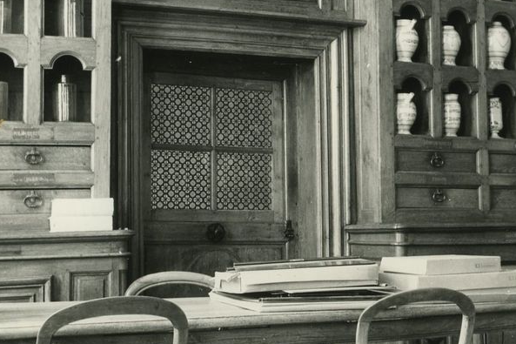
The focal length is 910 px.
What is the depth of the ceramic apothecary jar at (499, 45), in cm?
515.6
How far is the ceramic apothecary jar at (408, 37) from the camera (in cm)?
491.4
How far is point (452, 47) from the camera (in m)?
5.05
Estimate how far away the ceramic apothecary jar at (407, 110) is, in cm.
486.3
